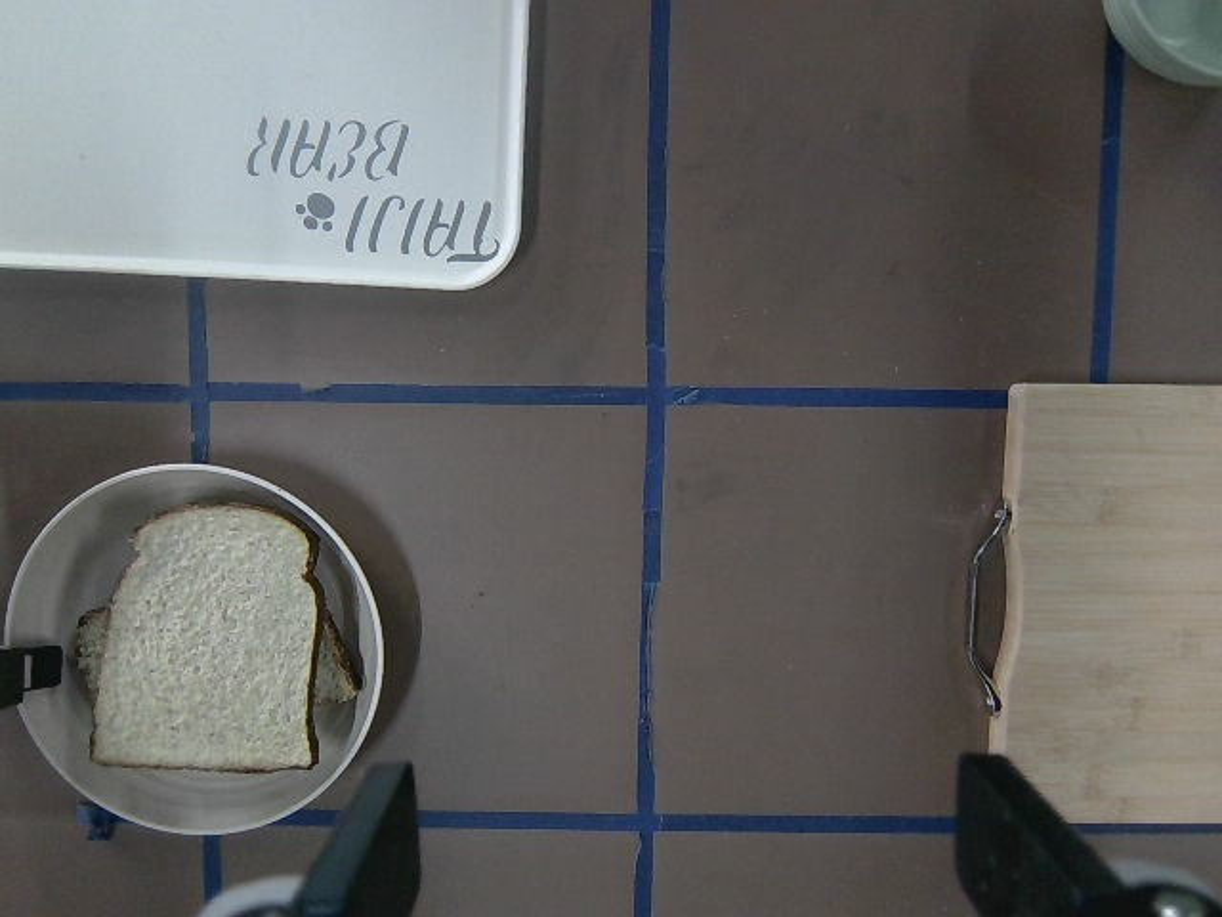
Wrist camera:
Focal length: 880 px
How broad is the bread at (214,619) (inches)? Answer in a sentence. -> The breadth of the bread at (214,619) is about 4.1 inches.
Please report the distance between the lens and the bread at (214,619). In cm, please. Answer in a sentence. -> The bread at (214,619) appears at a camera distance of 44.6 centimeters.
